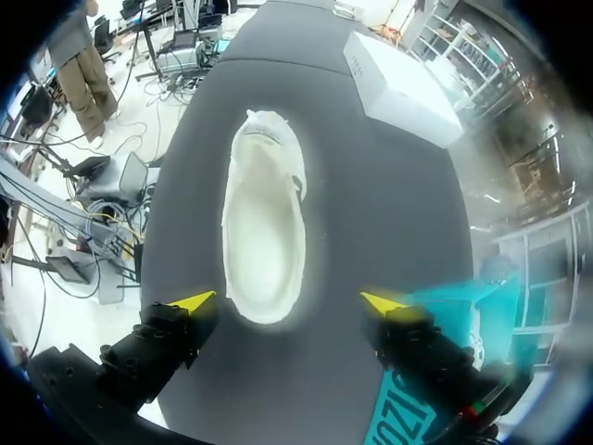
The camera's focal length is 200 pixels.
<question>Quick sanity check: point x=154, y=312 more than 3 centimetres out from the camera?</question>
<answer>yes</answer>
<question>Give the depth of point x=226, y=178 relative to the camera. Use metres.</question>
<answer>0.283 metres</answer>
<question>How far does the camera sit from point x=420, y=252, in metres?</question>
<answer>0.309 metres</answer>
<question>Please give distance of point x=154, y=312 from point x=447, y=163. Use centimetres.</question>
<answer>63.9 centimetres</answer>
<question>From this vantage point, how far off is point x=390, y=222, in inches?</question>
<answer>12.3 inches</answer>
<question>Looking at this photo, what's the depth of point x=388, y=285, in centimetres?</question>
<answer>28.3 centimetres</answer>
